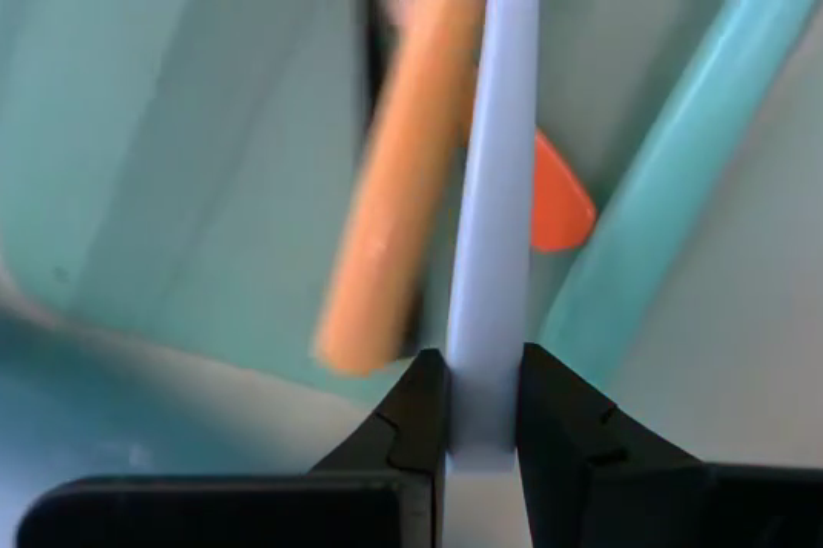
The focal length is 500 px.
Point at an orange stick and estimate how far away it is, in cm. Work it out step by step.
Pixel: (393, 200)
Edge pixels: (359, 175), (441, 192)
Span in the image = √((441 - 359)² + (192 - 175)²) = 84 px
Actual span ≈ 1.9 cm
Depth = focal length × actual span / span in the image = 500 × 1.9 / 84 = 11.3 cm
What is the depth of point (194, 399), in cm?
16.6
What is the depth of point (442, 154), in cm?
10.7
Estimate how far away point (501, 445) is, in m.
0.093
